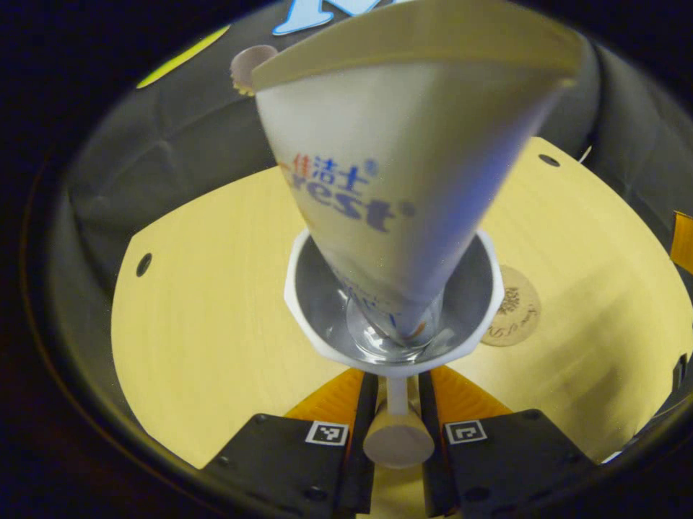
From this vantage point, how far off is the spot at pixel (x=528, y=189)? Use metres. 0.27m
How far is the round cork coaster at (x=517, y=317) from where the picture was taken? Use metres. 0.17m
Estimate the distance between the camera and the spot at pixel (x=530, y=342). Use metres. 0.16m
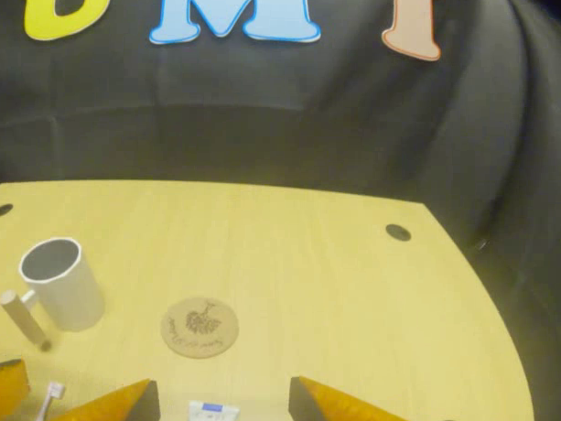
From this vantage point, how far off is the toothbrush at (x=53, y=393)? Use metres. 0.17m
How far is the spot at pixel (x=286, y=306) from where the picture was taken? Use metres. 0.36m
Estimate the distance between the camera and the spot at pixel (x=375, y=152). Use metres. 0.65m
